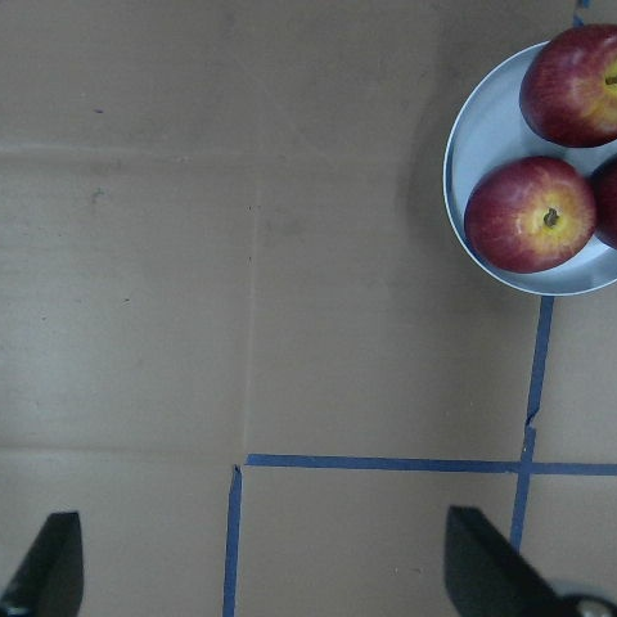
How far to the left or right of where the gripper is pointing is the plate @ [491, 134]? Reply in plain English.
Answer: The lateral offset of the plate from the gripper fingertips is 0.192 metres to the right.
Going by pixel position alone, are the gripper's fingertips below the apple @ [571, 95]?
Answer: Yes.
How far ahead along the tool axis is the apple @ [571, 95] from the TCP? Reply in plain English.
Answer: Along where the gripper points, the separation between its tips and the apple @ [571, 95] is 0.233 metres.
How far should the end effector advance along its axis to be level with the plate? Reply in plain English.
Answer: In the pointing direction, the distance still to close between the jaws and the plate is 0.297 metres.
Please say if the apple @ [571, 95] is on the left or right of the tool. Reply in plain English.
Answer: Measured against the claw, the apple @ [571, 95] lies right.
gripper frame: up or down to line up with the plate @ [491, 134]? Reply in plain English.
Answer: To aim directly at the plate @ [491, 134], the end effector must shift, in its own frame, up.
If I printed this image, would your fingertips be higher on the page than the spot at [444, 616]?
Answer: Yes.
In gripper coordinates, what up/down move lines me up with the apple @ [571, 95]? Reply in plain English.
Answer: For the arm to point straight at the apple @ [571, 95], its up/down shift in the end effector's frame is 0.173 metres up.
